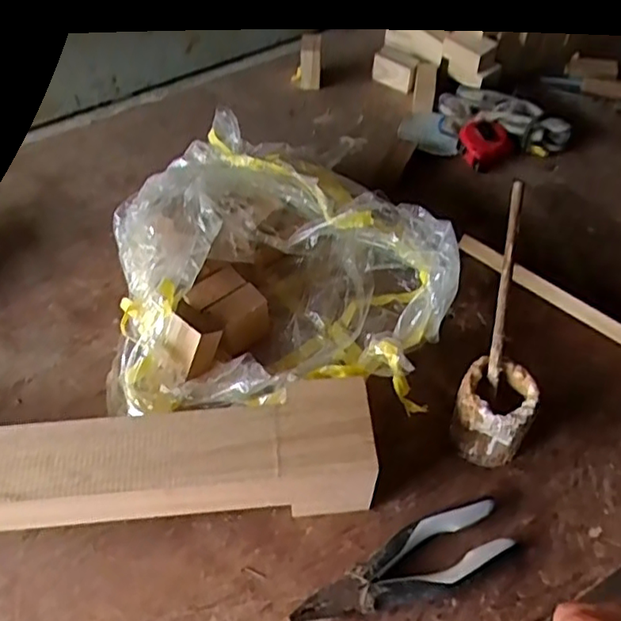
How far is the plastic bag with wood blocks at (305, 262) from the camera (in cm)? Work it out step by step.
Edge pixels: (119, 260), (460, 260)
True size ≈ 36.1 cm
Size in pixels = 460 - 119 = 341 px
Focal length ≈ 610 px
Distance from the camera = focal length * true size / size in pixels = 610 * 36.1 / 341 = 64.6 cm
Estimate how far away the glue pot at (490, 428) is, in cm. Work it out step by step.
Edge pixels: (508, 360), (478, 465)
True size ≈ 9.9 cm
Size in pixels = sqrt((508 - 478)^2 + (465 - 360)^2) = 109 px
Distance from the camera = focal length * true size / size in pixels = 610 * 9.9 / 109 = 55.4 cm
